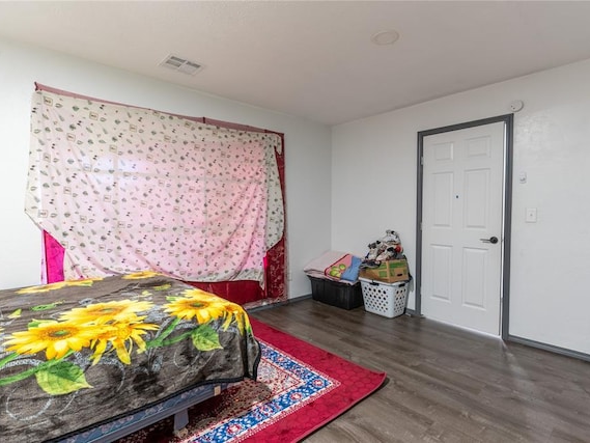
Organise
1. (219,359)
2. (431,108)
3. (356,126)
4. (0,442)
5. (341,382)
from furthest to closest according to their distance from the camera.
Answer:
(356,126), (431,108), (341,382), (219,359), (0,442)

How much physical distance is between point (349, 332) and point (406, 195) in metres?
1.70

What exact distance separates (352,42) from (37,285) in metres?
2.88

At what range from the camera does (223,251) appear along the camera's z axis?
3426 millimetres

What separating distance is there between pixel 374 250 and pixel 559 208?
1806mm

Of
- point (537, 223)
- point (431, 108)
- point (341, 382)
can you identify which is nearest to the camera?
point (341, 382)

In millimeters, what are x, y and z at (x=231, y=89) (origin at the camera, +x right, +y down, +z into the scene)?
(-628, -1315, 3157)

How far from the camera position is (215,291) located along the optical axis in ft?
11.1

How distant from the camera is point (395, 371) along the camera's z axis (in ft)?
7.69

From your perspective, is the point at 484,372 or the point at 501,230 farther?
the point at 501,230

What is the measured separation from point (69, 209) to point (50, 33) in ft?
4.08

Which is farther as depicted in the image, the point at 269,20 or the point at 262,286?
the point at 262,286

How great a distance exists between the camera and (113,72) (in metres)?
2.74

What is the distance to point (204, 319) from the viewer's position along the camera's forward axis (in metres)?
1.76

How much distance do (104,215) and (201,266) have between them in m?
1.00

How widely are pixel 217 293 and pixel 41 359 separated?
212 cm

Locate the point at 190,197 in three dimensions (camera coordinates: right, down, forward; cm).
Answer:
(-104, -24, 317)

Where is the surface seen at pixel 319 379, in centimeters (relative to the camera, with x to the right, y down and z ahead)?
(18, 112, 222)

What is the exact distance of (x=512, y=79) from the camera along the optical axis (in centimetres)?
281

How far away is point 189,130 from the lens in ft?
10.3

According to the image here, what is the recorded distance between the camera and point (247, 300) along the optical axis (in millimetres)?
3672

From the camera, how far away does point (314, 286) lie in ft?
13.8

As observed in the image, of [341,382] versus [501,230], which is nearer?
[341,382]
